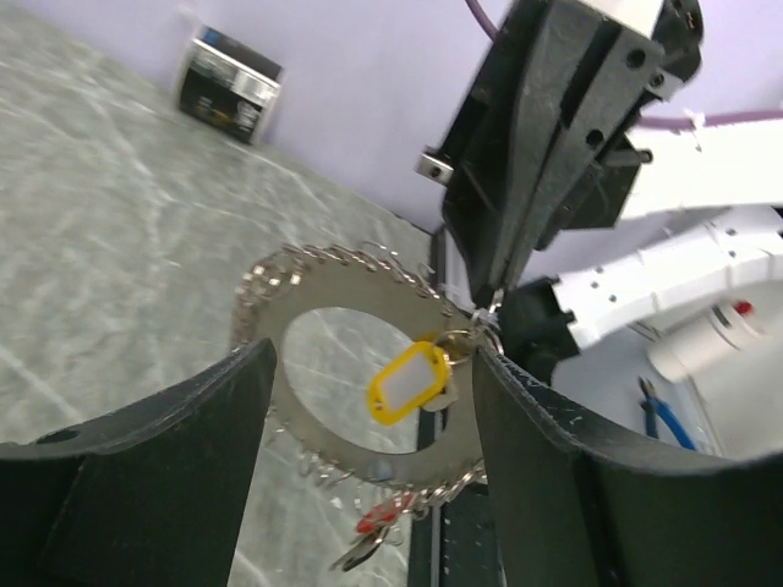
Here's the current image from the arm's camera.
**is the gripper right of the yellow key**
nope

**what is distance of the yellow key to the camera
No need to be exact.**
Estimated at 7 inches.

